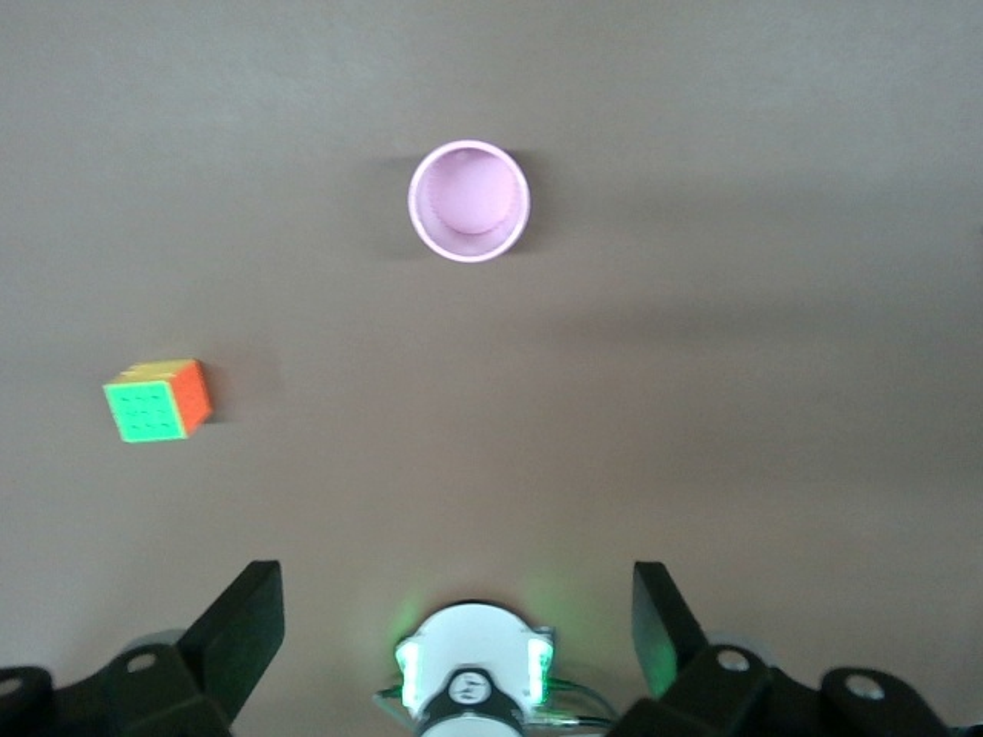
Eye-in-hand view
Wrist image vertical direction from the gripper's centerline for the pink cup = up
TCP to the pink cup along tool axis (mm) = 381
